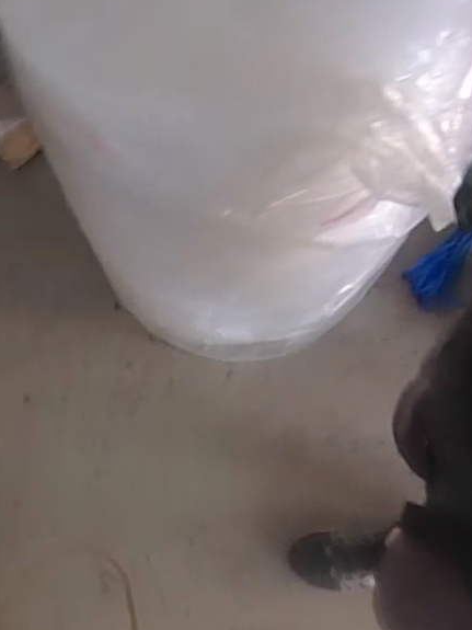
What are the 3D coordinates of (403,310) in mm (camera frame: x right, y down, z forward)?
(380, -15, 1567)

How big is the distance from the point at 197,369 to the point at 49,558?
0.484 meters

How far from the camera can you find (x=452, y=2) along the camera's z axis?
97.3 cm

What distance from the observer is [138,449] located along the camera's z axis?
1.445 metres

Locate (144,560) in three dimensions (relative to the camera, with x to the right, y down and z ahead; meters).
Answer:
(-0.178, 0.462, 1.343)

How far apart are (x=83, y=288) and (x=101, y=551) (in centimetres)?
62.6

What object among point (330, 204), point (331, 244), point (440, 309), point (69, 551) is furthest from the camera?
point (440, 309)

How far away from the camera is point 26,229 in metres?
1.699

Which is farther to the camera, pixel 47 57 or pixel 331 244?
pixel 331 244

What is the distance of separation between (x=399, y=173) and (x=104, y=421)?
91.1 centimetres

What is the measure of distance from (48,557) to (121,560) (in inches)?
5.37

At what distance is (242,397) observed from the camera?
4.897ft

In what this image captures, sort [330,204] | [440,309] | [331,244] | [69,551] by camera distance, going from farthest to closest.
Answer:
[440,309], [69,551], [331,244], [330,204]

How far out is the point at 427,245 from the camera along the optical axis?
155.1cm

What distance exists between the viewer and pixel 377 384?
1.430 meters

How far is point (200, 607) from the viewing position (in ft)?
4.458

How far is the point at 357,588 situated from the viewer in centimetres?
135.4

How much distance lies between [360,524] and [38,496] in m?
0.640

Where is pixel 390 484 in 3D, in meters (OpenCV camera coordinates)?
(0.297, 0.323, 1.380)

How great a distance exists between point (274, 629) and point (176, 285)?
2.218 feet

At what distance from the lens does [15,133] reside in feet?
5.621

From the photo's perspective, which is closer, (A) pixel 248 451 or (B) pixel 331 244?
(B) pixel 331 244

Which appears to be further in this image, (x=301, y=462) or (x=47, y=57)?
(x=301, y=462)
